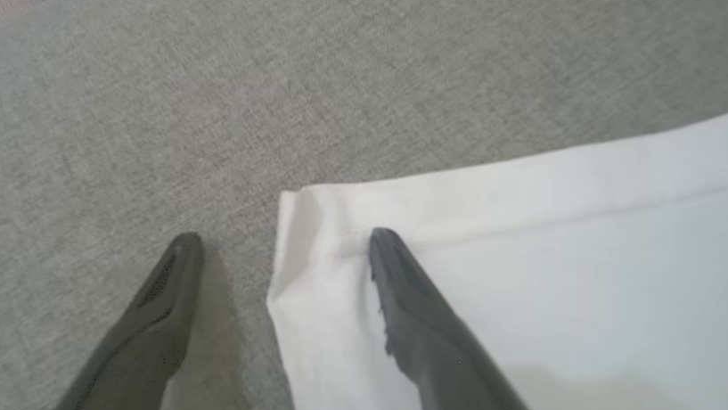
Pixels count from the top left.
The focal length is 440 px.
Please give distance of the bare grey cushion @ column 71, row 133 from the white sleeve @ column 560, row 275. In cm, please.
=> Taking depth into account, the bare grey cushion @ column 71, row 133 and the white sleeve @ column 560, row 275 are 12.2 centimeters apart.
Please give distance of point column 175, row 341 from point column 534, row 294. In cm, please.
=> Taking depth into account, point column 175, row 341 and point column 534, row 294 are 7.5 centimeters apart.
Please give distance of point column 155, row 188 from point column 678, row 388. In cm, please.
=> Taking depth into account, point column 155, row 188 and point column 678, row 388 are 12.2 centimeters apart.
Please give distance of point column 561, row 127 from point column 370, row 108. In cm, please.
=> Taking depth into account, point column 561, row 127 and point column 370, row 108 are 4.6 centimeters apart.
